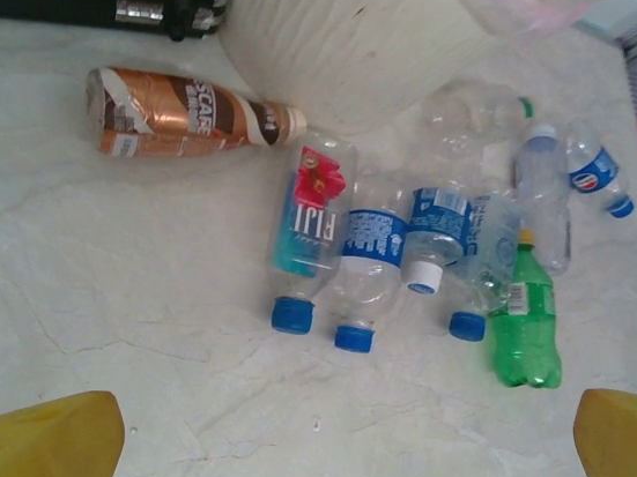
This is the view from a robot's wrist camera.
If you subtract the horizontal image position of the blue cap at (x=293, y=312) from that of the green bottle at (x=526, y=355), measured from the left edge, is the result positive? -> yes
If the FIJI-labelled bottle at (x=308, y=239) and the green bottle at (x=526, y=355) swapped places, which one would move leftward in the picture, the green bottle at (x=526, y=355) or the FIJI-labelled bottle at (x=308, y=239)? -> the green bottle
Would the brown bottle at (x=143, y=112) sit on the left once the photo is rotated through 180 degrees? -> no
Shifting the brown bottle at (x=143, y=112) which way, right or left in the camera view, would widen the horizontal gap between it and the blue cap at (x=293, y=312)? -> left
